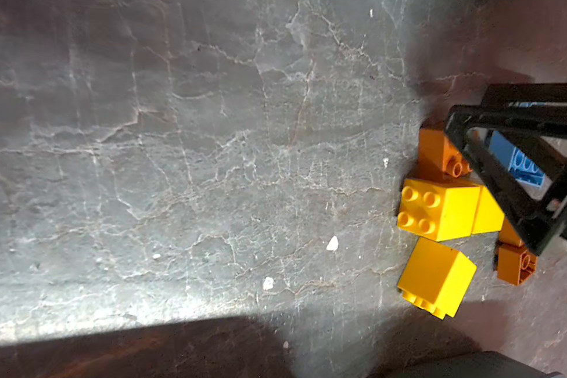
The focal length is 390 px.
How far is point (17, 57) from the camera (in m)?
0.130
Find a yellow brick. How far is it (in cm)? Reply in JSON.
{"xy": [436, 278], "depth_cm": 26.8}
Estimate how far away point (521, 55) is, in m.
0.304
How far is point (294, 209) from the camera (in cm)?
21.4
